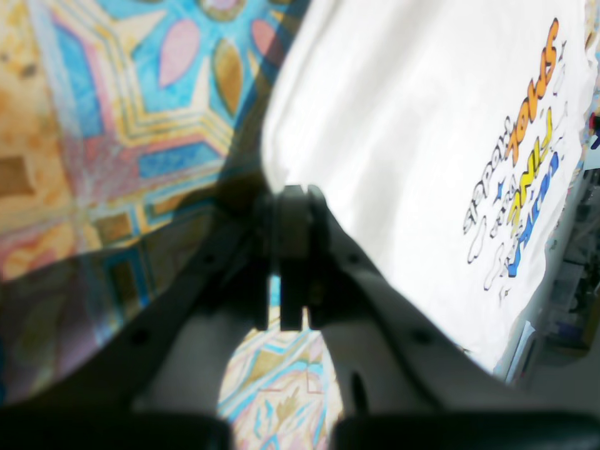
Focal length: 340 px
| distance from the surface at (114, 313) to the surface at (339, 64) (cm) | 10.4 |
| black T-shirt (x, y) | No black T-shirt visible. |
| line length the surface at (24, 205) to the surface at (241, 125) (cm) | 5.6 |
